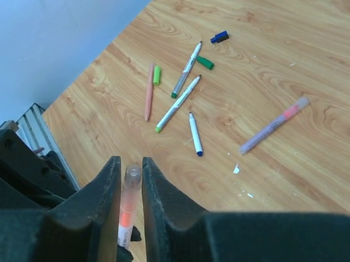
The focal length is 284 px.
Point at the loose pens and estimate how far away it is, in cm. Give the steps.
Location: (178, 102)
Endpoints: (156, 130), (200, 76)
Size in pixels = sqrt((200 - 156)^2 + (130 - 76)^2) = 70 px
Real size: about 12.9 cm
Depth = focal length * real size / size in pixels = 284 * 12.9 / 70 = 52.3 cm
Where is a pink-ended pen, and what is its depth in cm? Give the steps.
Location: (273, 126)
Endpoints: (240, 153), (307, 98)
Size in pixels = sqrt((307 - 240)^2 + (153 - 98)^2) = 87 px
Real size: about 12.1 cm
Depth = focal length * real size / size in pixels = 284 * 12.1 / 87 = 39.5 cm
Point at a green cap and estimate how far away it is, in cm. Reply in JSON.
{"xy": [205, 64], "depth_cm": 52.6}
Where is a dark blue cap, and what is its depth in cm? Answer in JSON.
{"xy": [219, 36], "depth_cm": 53.4}
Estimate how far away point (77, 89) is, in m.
0.717
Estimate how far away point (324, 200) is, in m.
0.336
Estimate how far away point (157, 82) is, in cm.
56.7
